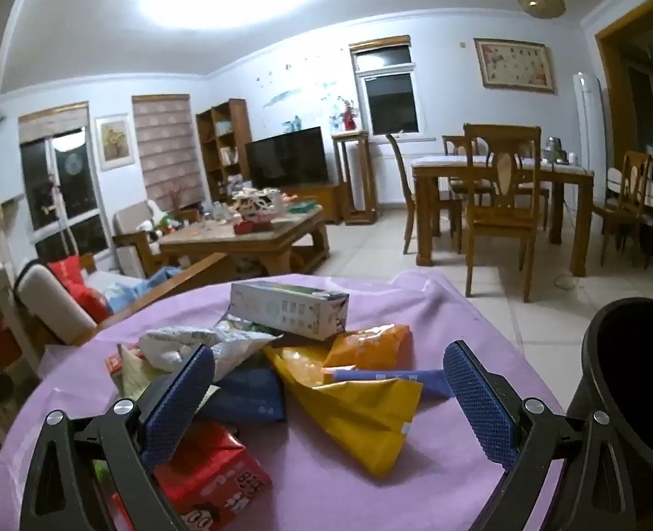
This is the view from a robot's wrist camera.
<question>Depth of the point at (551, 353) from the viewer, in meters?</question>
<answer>1.00m</answer>
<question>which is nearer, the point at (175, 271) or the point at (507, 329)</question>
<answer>the point at (175, 271)</answer>
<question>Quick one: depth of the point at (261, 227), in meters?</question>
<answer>1.94m</answer>
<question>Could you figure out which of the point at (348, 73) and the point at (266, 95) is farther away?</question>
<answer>the point at (266, 95)</answer>
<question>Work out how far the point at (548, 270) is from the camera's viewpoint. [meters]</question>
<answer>1.67m</answer>
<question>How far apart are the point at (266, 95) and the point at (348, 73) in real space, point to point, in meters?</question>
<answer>1.28m</answer>
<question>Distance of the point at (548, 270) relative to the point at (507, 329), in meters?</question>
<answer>0.89m</answer>
